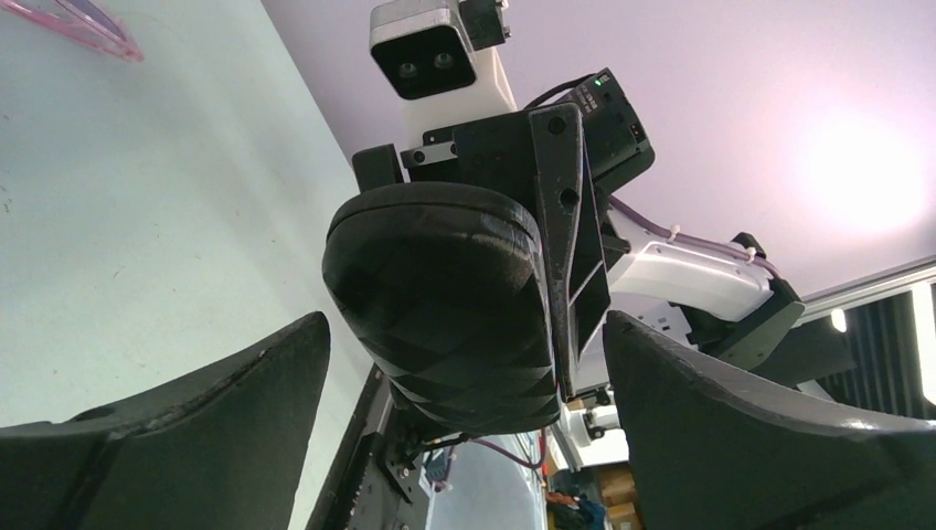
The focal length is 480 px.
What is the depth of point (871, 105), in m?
0.685
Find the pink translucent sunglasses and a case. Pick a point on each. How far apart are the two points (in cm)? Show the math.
Pink translucent sunglasses: at (94, 28), depth ~ 32.6 cm
Case: at (442, 298), depth ~ 12.2 cm
Gap in the image plane ~ 30.7 cm
Depth gap = 32.6 - 12.2 = 20.4 cm
Total distance = sqrt(gap in the image plane**2 + depth gap**2) = sqrt(30.7**2 + 20.4**2) = 36.9 cm
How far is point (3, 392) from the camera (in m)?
0.219
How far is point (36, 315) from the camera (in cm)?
24.3
